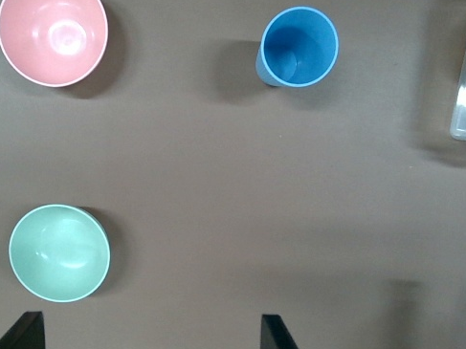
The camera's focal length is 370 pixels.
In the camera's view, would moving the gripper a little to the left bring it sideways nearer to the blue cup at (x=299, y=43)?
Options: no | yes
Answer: no
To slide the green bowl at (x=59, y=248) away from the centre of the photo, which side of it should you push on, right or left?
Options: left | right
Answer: right
